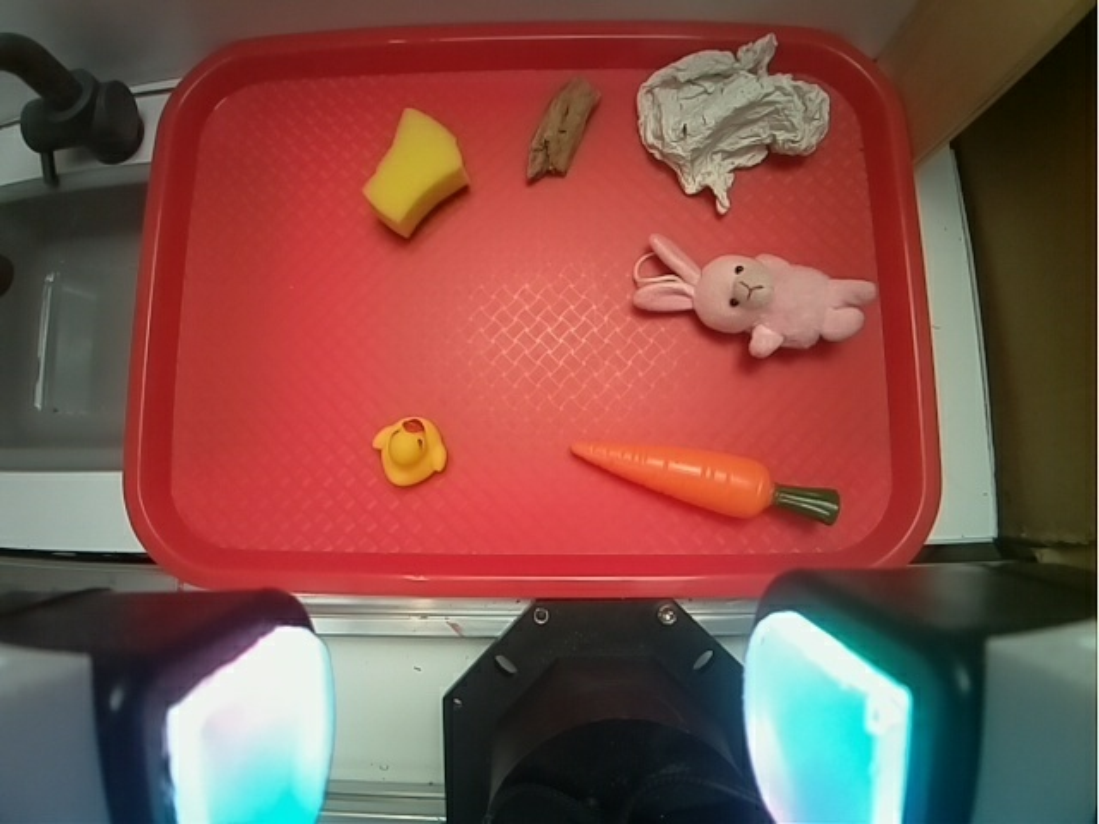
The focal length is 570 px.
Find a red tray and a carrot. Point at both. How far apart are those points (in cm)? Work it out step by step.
Red tray: at (294, 431), depth ≈ 30.2 cm
Carrot: at (696, 479), depth ≈ 27.0 cm
Gap across the image ≈ 20.7 cm
Depth gap = 30.2 − 27.0 = 3.2 cm
Straight-line distance = √(gap across the image² + depth gap²) = √(20.7² + 3.2²) = 20.9 cm
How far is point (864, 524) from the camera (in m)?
0.285
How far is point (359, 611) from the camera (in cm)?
29.4
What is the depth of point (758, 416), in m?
0.292
